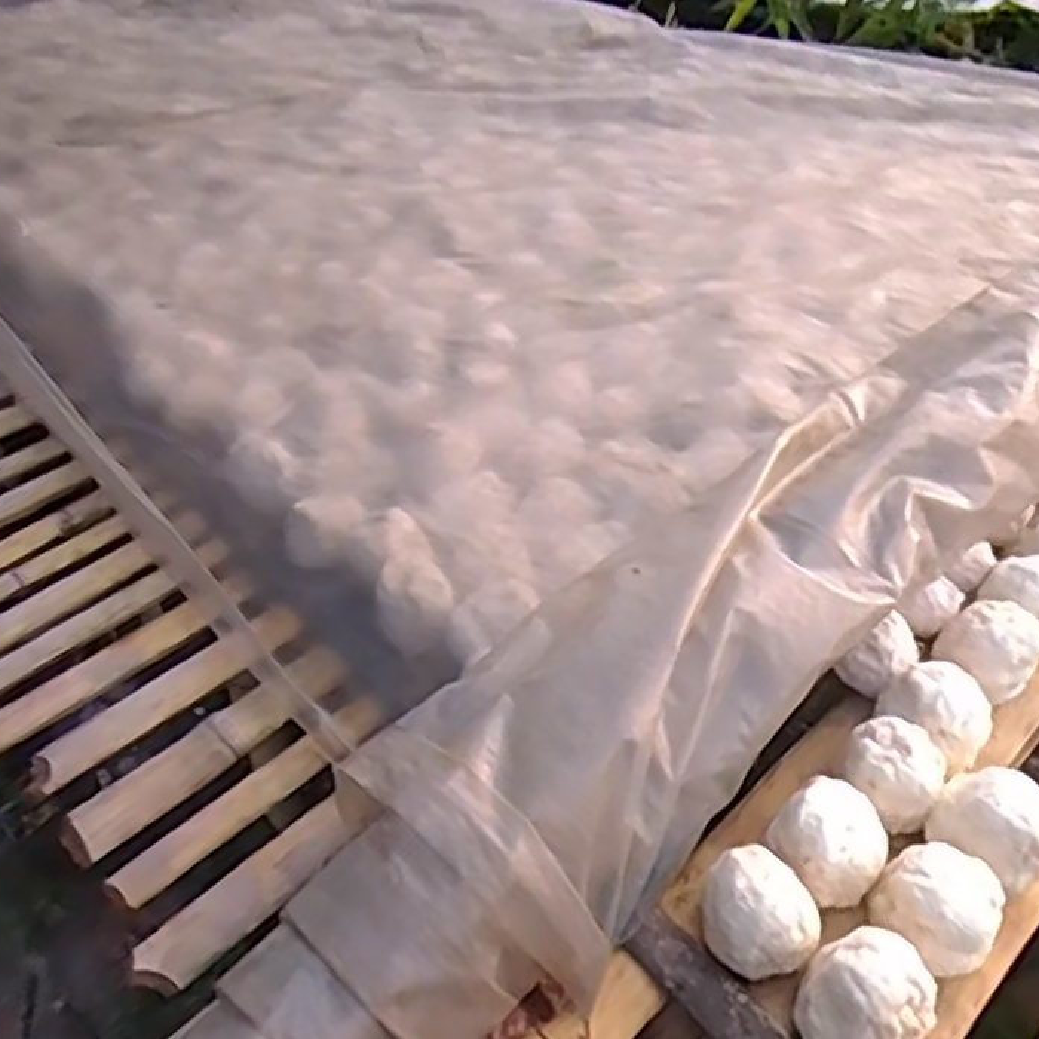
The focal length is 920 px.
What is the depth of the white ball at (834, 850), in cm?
62.1
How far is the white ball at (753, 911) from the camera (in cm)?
58.4
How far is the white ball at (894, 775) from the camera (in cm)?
65.4
